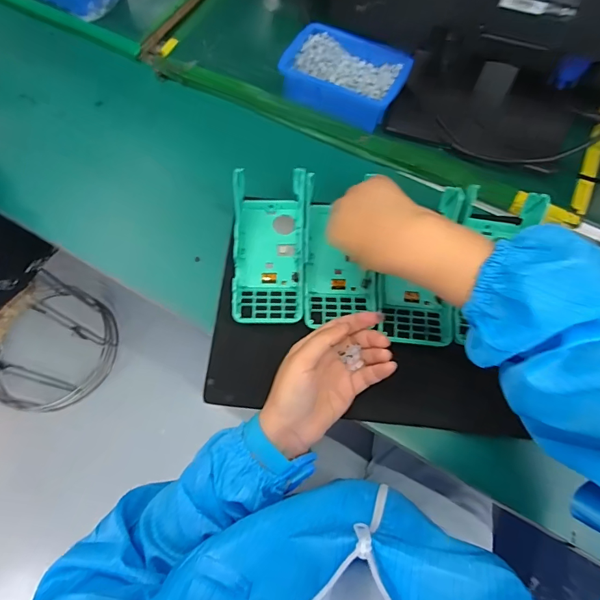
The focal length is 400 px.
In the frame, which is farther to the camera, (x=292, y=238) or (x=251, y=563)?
(x=292, y=238)

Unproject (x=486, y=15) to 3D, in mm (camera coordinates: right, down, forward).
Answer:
(197, -302, 421)

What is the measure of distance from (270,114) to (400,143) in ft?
0.595

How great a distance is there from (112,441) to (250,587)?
1.021m

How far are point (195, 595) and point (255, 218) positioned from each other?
1.172 feet

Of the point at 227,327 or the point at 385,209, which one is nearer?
the point at 385,209

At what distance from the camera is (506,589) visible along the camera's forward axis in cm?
26.4

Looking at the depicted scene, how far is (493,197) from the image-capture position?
484 millimetres

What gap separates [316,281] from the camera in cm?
43.8

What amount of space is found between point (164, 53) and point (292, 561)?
62.6cm

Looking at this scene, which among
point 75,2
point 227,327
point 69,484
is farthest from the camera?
point 69,484

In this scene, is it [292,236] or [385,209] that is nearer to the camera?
[385,209]

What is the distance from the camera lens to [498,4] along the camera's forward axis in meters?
0.408

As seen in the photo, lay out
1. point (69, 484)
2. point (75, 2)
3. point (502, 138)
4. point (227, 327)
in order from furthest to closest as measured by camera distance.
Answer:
1. point (69, 484)
2. point (75, 2)
3. point (502, 138)
4. point (227, 327)

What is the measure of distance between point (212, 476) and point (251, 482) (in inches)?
1.38

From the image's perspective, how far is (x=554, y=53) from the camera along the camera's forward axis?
0.433m

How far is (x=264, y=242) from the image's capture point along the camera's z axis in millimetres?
458

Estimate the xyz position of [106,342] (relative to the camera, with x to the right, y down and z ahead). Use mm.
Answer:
(-545, 116, 1091)

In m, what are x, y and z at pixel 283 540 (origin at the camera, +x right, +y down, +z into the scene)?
(-0.013, 0.176, 0.297)

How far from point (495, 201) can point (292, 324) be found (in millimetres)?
291

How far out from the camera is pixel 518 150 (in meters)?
0.508

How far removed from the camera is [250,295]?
0.440 meters

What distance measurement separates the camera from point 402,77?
0.483 meters
